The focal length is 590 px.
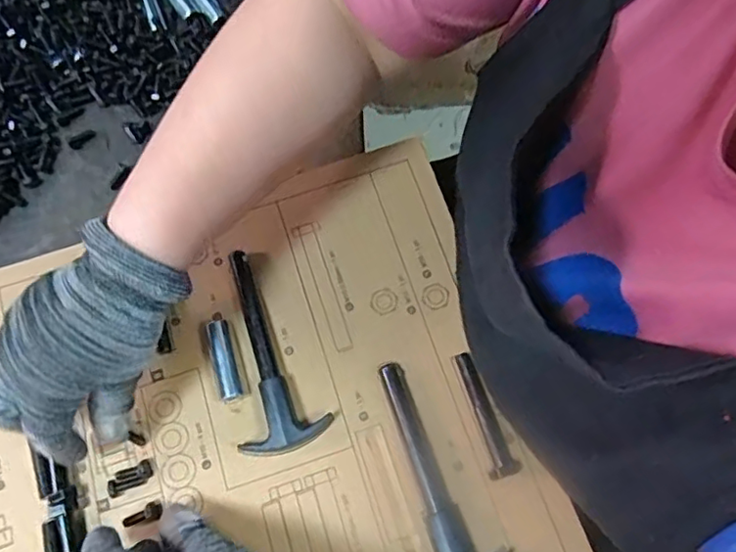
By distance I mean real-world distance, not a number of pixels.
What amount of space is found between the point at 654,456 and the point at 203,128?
9.91 inches

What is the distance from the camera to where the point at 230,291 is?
1.280ft

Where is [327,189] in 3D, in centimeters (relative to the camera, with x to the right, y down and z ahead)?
(-2.8, -6.0, 40.9)

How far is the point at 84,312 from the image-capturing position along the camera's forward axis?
28.7cm

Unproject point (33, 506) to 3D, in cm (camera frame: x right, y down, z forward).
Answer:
(-19.9, 13.7, 34.9)

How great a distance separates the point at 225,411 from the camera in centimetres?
36.5

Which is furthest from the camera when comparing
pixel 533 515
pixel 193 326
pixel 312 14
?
pixel 193 326

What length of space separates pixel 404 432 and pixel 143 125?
0.302 m

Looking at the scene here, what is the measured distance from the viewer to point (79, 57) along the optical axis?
0.458m

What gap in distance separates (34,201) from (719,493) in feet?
1.494

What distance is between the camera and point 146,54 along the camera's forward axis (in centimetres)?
45.9

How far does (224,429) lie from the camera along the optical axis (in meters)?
0.362

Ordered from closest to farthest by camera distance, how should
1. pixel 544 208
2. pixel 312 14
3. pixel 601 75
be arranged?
1. pixel 601 75
2. pixel 544 208
3. pixel 312 14

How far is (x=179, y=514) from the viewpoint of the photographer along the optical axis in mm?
318

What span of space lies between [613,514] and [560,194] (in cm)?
14.2

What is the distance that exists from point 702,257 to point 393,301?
0.689 feet

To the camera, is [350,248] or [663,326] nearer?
[663,326]

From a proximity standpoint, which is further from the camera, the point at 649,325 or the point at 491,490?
the point at 491,490

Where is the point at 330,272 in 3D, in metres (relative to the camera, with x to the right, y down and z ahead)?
(-0.025, -0.002, 0.392)

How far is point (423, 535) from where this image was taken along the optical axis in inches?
13.23

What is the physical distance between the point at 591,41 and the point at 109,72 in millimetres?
375

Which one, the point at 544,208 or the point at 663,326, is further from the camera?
the point at 544,208

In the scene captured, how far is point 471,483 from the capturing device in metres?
0.345
